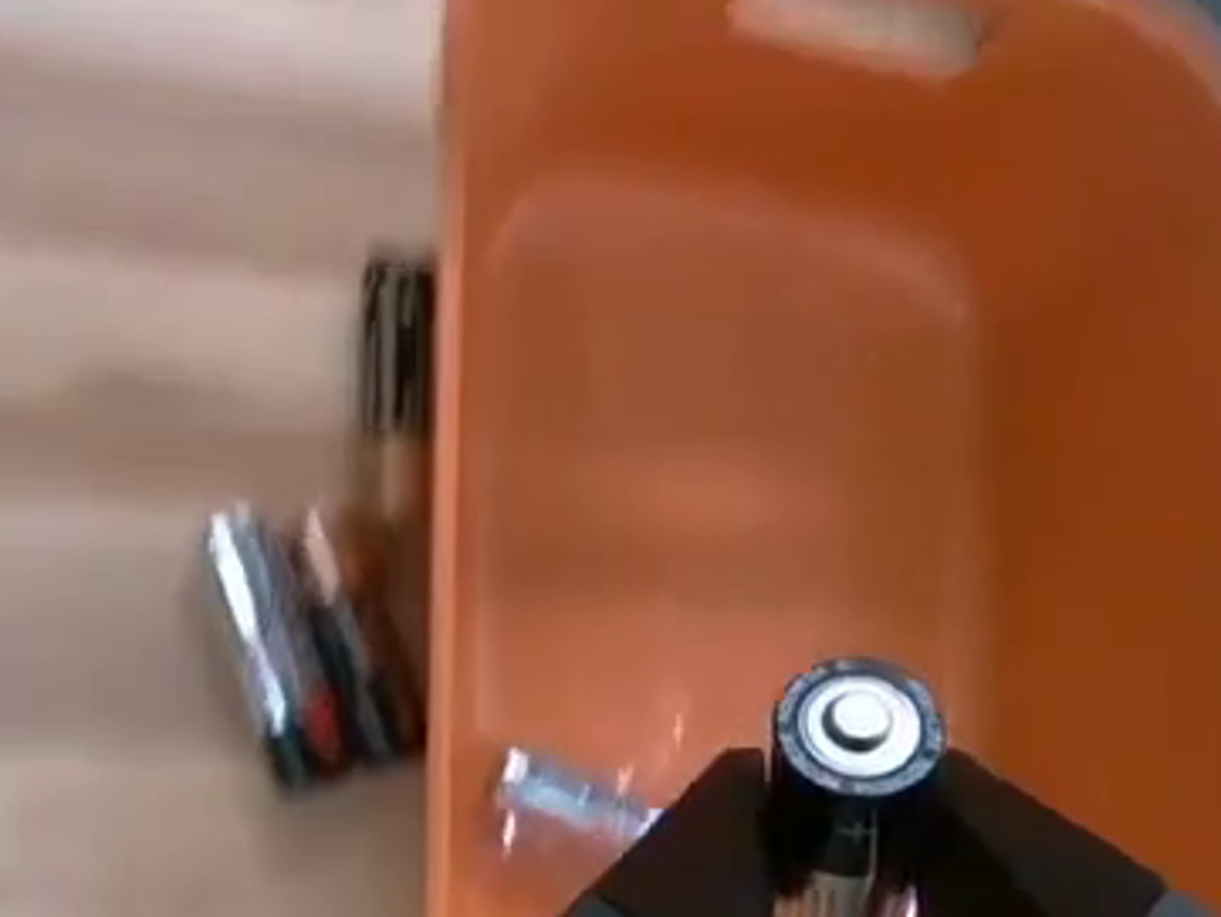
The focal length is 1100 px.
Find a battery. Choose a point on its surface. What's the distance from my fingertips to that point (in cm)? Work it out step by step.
Where the fingertips would meet: at (860, 794), depth ≈ 10.9 cm
Battery: at (282, 685), depth ≈ 19.5 cm
Forward = object depth - fingertip depth = 19.5 - 10.9 = 8.6 cm
Right of the fingertips ≈ -9.4 cm
Down from the fingertips ≈ -0.5 cm
Distance = √(forward² + right² + down²) = √(8.6² + (-9.4)² + (-0.5)²) = 12.8 cm
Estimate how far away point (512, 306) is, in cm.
21.7
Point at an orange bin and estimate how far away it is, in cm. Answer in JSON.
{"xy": [854, 296], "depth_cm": 24.6}
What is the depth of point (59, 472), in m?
0.188
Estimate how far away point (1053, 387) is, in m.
0.240
